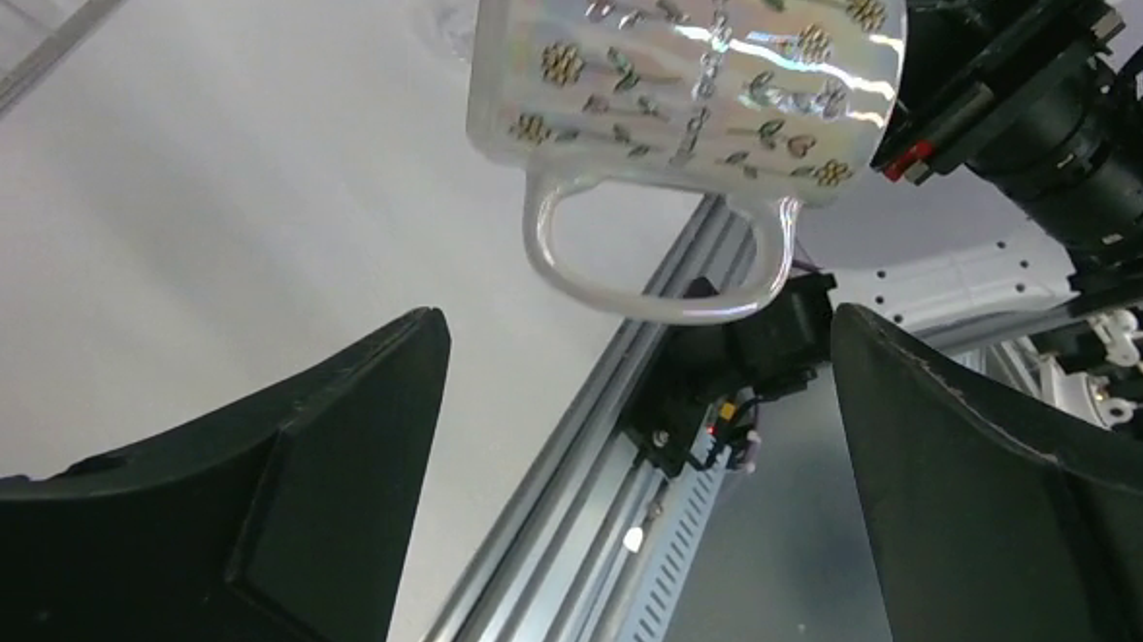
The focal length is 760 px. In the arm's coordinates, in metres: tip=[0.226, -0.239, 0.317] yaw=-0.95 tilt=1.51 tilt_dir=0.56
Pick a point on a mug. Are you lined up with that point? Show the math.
Mug: at (666, 45)
Where the gripper would land if lowered vertically: (156, 552)
Offset right in the picture ≈ 0.010 m
Offset up in the picture ≈ 0.088 m
Picture right, in the arm's axes = (cos(yaw), sin(yaw)) = (cos(-0.95), sin(-0.95)) = (0.582, -0.813)
Picture up, in the arm's axes = (-sin(yaw), cos(yaw)) = (0.813, 0.582)
Move = offset right × picture right + offset up × picture up = 0.010 × (0.582, -0.813) + 0.088 × (0.813, 0.582) = (0.077, 0.043) m
New position = tip + move = (0.226, -0.239) + (0.077, 0.043) = (0.303, -0.196) m
Length of the move = √(0.077² + 0.043²) = 0.088 m
Lined up (within 0.02 m)? 0.088 ≥ 0.02, so no
